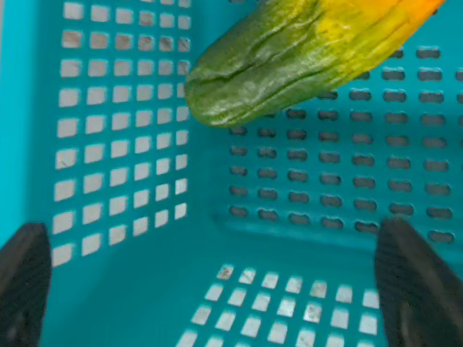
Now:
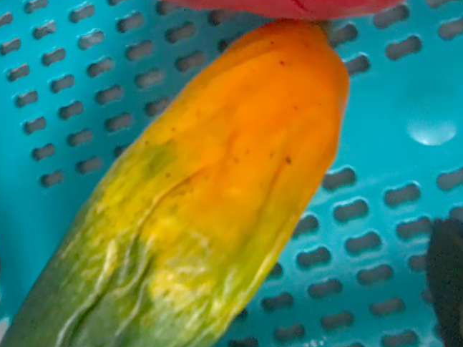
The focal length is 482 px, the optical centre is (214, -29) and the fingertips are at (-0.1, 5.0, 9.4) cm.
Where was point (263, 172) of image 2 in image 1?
out of view
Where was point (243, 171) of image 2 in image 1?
out of view
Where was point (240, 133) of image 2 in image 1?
out of view
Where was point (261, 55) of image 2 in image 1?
out of view
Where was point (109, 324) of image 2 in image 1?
[285, 42]
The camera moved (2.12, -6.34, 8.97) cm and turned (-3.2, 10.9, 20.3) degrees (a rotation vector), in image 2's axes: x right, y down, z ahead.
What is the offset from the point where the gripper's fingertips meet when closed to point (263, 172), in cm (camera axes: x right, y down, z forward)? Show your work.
In image 1: out of view, so can't triangulate
Estimated depth: about 10.4 cm
Right of the camera: about 1.1 cm
Down from the camera: about 4.1 cm
Offset = (right, down, depth) - fingertips = (1.1, 4.1, 10.4) - (-0.1, 5.0, 9.4) = (1.2, -0.9, 1.0) cm
Between the fingers? maybe
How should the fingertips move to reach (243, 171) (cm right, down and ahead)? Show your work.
In image 1: out of view, so can't triangulate
Estimated depth: about 10.4 cm
Right of the camera: about 0.6 cm
Down from the camera: about 4.0 cm
Offset = (right, down, depth) - fingertips = (0.6, 4.0, 10.4) - (-0.1, 5.0, 9.4) = (0.7, -1.0, 1.0) cm
Between the fingers? maybe
